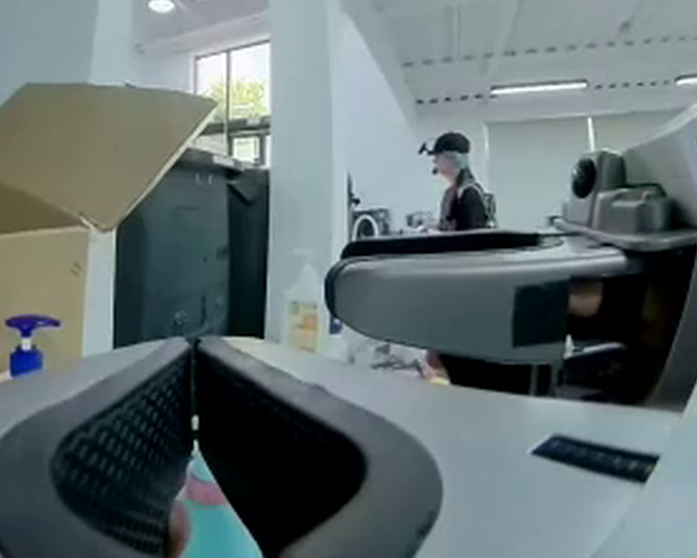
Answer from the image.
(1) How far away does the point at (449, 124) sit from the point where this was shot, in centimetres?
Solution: 504.1
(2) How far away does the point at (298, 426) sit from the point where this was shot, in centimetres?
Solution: 8.3
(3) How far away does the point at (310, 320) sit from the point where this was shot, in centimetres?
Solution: 83.7
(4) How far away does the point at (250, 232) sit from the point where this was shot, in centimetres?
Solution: 151.4
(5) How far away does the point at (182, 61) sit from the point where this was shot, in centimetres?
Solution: 315.4
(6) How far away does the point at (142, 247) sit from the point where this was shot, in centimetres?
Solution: 85.0
